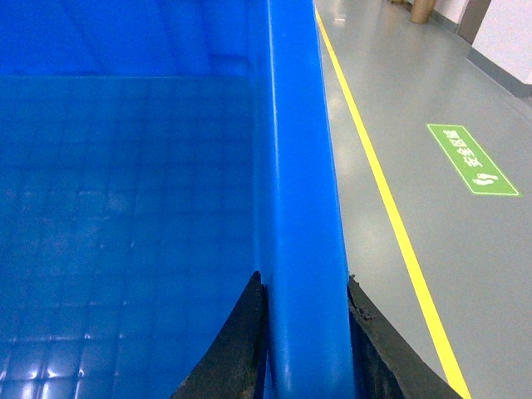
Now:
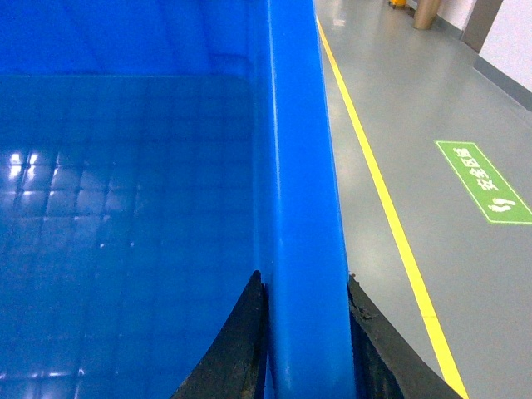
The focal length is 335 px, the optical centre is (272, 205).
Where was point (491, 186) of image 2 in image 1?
[476, 163]
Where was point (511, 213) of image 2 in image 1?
[493, 186]
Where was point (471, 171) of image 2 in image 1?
[459, 150]
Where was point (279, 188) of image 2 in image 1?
moved
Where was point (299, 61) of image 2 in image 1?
moved
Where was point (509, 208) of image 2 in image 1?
[492, 181]
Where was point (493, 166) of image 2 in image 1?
[479, 146]
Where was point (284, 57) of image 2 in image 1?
moved
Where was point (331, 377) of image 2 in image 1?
on the gripper
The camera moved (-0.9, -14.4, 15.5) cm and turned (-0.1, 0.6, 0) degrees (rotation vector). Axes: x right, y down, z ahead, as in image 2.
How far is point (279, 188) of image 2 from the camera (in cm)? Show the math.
Same point in image 1: it moved, so can't triangulate
Depth ≈ 7.8 cm
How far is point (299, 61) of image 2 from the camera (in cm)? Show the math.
Same point in image 1: it moved, so can't triangulate
Depth ≈ 8.6 cm
